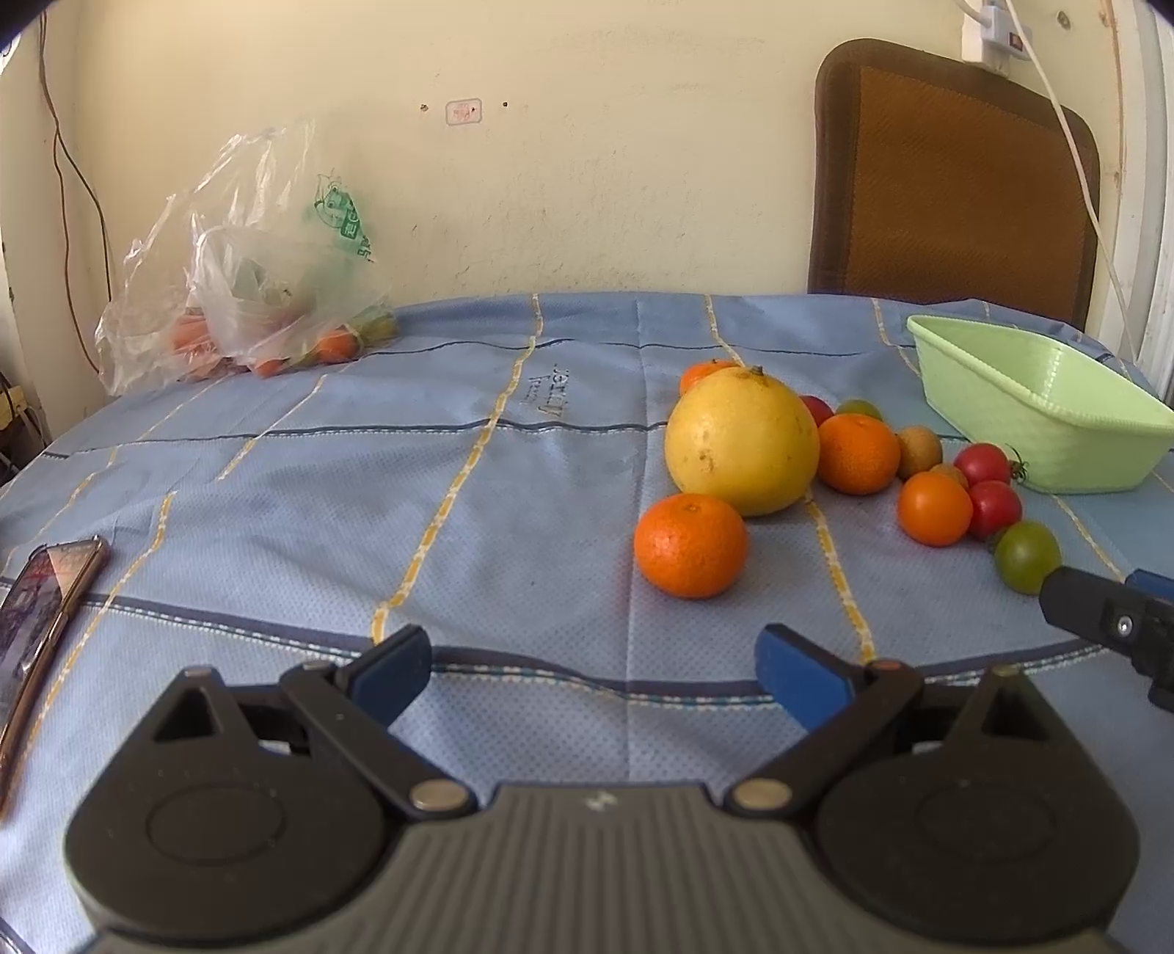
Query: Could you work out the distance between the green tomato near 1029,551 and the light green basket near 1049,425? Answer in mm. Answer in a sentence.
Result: Taking depth into account, the green tomato near 1029,551 and the light green basket near 1049,425 are 85 millimeters apart.
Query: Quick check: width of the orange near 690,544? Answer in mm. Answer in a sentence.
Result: The estimated width of the orange near 690,544 is 38 millimeters.
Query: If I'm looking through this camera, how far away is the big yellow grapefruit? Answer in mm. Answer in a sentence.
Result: In camera coordinates, the big yellow grapefruit has a depth of 194 millimeters.
